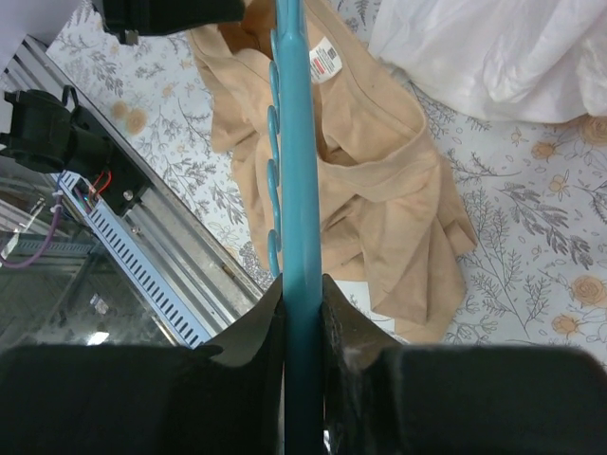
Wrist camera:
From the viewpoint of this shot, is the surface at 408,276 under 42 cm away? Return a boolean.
True

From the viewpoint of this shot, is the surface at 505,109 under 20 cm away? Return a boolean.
False

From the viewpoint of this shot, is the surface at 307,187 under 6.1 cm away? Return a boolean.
False

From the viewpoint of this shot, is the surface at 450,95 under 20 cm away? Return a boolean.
False

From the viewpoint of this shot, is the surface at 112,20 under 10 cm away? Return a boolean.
False

